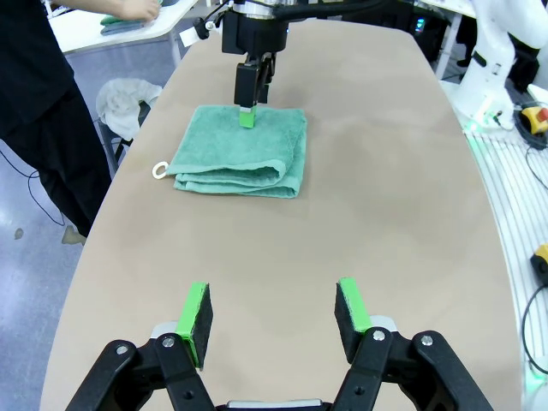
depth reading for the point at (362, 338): 10.3 cm.
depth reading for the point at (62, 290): 123.5 cm.
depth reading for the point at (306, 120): 50.9 cm.
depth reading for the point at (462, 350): 29.3 cm.
